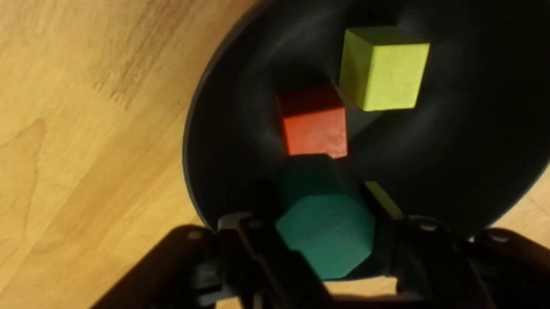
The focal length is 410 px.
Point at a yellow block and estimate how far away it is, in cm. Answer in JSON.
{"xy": [397, 76], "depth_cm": 19.8}
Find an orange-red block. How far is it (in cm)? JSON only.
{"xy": [315, 131], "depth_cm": 21.1}
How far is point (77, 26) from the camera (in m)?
0.201
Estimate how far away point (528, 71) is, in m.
0.185
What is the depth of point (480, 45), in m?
0.197
